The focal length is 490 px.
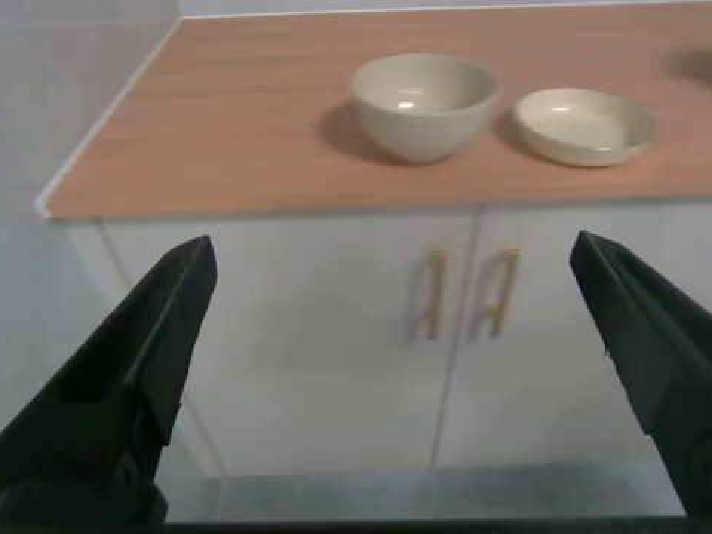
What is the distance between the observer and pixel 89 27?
518 mm

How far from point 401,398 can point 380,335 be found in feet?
0.569

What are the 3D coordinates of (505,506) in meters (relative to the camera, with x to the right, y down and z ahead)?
(0.299, 0.481, 0.956)

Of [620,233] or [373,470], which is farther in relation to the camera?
[373,470]

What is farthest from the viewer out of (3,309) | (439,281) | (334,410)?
(334,410)

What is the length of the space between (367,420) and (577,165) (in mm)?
539

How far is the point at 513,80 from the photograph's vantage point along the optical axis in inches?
25.95

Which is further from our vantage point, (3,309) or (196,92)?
(196,92)

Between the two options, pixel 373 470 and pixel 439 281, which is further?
pixel 373 470

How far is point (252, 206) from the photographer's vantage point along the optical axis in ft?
1.492

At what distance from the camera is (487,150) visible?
0.505 m

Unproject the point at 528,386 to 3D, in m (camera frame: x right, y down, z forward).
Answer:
(0.268, 0.185, 0.743)

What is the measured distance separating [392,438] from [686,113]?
0.667 meters

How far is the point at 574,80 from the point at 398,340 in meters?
0.430

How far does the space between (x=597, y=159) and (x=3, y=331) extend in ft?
1.805

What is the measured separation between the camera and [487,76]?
0.496 metres

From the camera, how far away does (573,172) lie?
0.472 meters

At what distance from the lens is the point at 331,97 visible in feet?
2.014

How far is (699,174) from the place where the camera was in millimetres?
470

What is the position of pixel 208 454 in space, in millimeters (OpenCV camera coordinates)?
(-274, 349, 895)

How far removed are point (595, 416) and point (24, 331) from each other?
0.831 metres

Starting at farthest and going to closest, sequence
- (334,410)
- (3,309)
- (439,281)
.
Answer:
(334,410) > (439,281) > (3,309)

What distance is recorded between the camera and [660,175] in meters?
0.467
